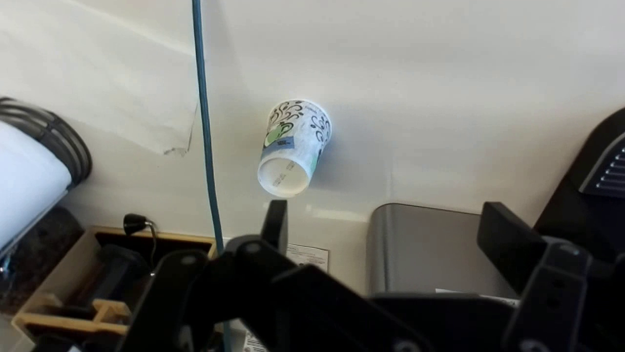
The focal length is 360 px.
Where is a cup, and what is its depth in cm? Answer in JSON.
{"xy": [297, 134], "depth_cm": 42.2}
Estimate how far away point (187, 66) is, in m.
0.459
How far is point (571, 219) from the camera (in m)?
0.476
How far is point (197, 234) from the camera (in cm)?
66.9
